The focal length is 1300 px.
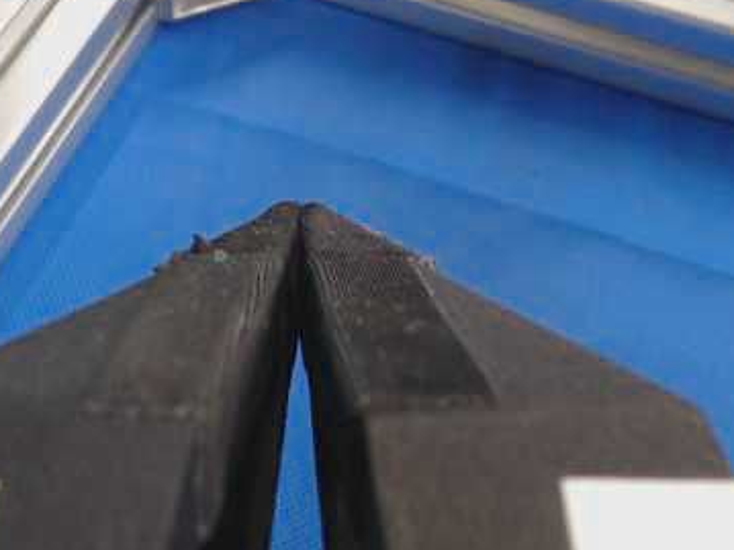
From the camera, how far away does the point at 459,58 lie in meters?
0.322

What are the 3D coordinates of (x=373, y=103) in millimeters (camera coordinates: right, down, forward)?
(2, -41, 310)

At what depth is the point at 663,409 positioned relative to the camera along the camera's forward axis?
0.078m

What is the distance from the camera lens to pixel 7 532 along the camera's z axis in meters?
0.067

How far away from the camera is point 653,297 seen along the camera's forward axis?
0.284 meters

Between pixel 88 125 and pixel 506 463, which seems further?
pixel 88 125

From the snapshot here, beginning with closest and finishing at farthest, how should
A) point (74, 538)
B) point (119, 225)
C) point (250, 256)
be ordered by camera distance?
point (74, 538) → point (250, 256) → point (119, 225)

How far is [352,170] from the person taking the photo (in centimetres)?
29.6

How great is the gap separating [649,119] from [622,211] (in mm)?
31

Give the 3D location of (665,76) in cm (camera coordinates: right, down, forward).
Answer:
(7.0, -4.7, 30.9)

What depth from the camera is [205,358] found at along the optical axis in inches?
3.52

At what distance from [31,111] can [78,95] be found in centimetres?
2.4

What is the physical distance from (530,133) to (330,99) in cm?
4.8

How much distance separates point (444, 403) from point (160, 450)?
0.018m

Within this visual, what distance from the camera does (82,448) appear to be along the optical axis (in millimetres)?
73

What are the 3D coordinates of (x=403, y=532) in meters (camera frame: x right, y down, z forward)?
(0.002, 0.013, 0.069)

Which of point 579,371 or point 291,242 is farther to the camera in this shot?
point 291,242

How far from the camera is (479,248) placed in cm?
28.7

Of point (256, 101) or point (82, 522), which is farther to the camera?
point (256, 101)

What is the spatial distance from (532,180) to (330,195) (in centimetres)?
4.7

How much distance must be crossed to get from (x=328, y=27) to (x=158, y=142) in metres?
0.057

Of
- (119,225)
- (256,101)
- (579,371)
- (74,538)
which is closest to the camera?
(74,538)

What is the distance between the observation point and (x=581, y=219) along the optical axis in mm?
295
